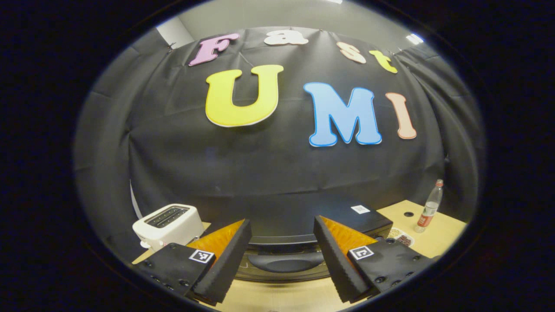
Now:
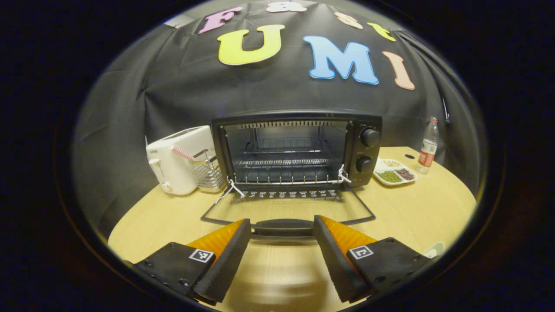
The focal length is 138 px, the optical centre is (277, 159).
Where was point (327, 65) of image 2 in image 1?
[329, 126]
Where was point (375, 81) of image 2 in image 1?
[378, 140]
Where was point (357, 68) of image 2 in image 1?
[360, 126]
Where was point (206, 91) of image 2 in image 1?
[192, 154]
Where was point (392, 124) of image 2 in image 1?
[392, 183]
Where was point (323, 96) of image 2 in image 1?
[323, 168]
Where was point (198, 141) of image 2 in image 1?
[186, 230]
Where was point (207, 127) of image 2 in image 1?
[195, 211]
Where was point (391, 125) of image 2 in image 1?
[391, 184]
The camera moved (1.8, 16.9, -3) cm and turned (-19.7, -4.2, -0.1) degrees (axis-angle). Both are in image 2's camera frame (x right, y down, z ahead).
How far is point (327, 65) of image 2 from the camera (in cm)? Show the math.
In image 1: (329, 126)
Lens distortion: too large to triangulate
Depth by eye ~ 44.9 cm
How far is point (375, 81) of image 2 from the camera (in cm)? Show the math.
In image 1: (378, 140)
Lens distortion: too large to triangulate
Depth by eye ~ 44.1 cm
